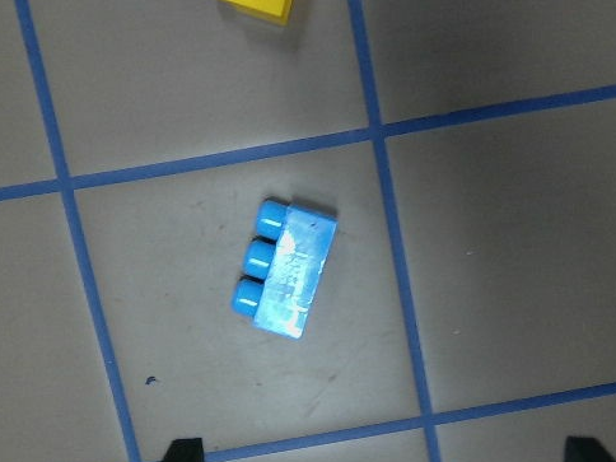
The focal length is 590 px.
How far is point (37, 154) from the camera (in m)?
0.442
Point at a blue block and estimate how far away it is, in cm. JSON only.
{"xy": [289, 262], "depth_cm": 42.6}
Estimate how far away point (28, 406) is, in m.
0.470
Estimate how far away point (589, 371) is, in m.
0.478
